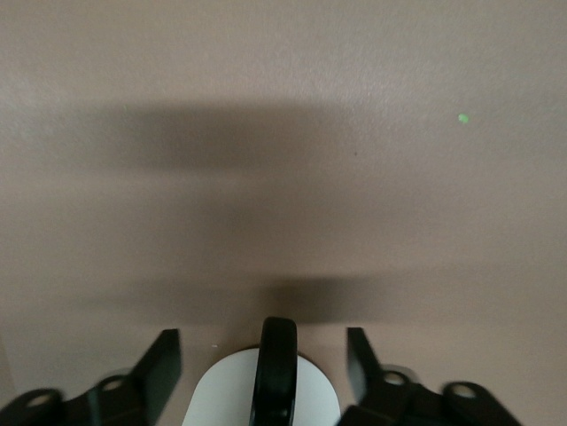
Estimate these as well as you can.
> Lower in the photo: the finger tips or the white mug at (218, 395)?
the white mug at (218, 395)
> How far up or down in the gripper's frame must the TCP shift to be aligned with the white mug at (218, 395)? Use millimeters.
down: 36
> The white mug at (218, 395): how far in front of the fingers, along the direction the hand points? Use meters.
0.010
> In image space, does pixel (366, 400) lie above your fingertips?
no
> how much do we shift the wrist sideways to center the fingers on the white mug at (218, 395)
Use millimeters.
left: 24
